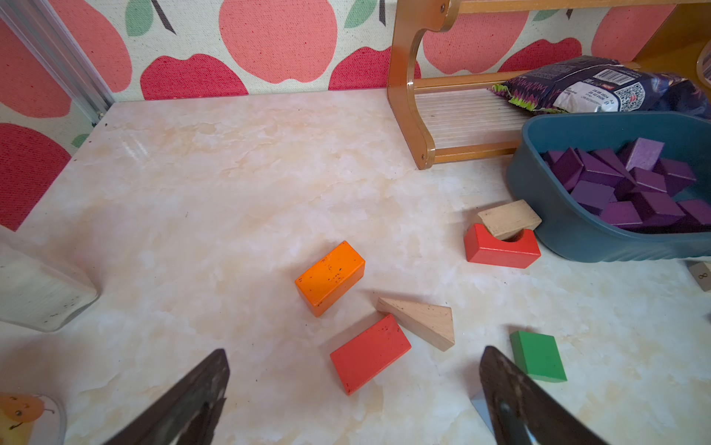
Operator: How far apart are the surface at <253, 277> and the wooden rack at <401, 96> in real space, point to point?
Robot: 12.0 inches
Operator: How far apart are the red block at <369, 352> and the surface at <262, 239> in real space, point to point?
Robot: 6.1 inches
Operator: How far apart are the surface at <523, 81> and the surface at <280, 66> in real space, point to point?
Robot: 16.0 inches
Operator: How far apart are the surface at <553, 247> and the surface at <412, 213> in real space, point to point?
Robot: 5.6 inches
